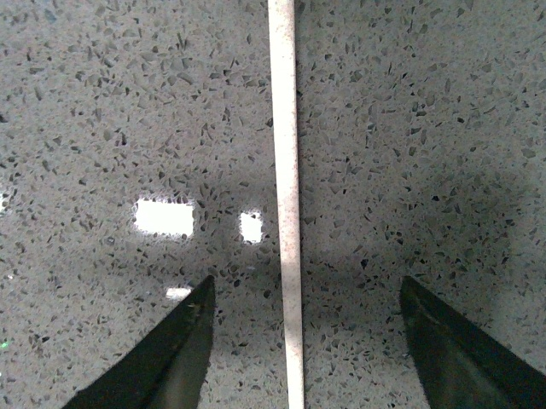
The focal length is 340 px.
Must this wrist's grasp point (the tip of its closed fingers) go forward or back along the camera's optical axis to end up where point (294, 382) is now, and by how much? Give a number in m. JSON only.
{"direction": "forward", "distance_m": 0.018}

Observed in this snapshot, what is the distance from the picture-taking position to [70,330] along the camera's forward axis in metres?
0.12

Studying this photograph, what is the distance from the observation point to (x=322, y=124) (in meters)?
0.10

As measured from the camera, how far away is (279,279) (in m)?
0.11

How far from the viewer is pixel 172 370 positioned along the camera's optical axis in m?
0.07

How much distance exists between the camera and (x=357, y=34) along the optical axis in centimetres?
9.4

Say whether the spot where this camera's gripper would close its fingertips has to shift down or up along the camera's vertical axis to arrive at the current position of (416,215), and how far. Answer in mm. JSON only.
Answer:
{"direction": "up", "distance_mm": 20}

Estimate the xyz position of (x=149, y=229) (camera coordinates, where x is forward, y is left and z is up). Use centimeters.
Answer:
(10.9, 4.0, -0.7)

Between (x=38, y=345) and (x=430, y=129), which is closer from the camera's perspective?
(x=430, y=129)

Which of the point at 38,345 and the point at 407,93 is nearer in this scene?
the point at 407,93

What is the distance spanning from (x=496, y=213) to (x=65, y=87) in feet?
0.45

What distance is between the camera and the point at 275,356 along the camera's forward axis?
118 mm

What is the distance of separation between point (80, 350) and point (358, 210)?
0.11 meters

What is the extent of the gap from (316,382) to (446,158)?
0.286 feet

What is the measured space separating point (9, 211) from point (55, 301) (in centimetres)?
3.4

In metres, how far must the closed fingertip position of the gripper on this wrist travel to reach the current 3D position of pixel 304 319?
0.02

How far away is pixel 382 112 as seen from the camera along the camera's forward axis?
0.10 m

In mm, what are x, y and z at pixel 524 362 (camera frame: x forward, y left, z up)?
(67, -50, -31)

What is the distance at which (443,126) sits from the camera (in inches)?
3.92

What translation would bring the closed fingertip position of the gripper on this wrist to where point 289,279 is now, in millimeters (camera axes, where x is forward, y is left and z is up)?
(8, 3, 0)

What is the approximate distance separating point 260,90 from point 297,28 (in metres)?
0.02

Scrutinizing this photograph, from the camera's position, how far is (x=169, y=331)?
0.243 feet

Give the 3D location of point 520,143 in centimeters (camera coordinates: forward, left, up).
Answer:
(10.0, -7.4, 1.9)

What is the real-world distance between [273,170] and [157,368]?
0.202ft
